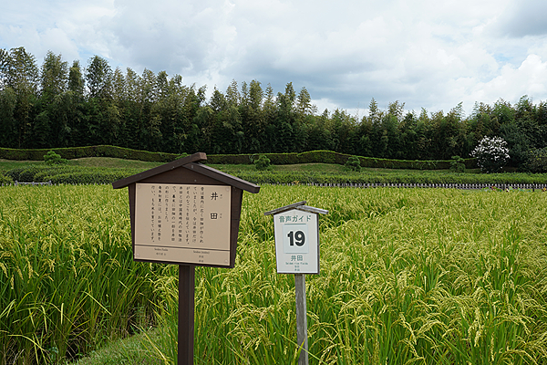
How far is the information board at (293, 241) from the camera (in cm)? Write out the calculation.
Edge pixels: (296, 209), (296, 274)
True size ≈ 35.1 cm
Size in the image = 274 - 209 = 65 px
Focal length ≈ 330 px
Depth = focal length · true size / size in the image = 330 · 35.1 / 65 = 178.2 cm
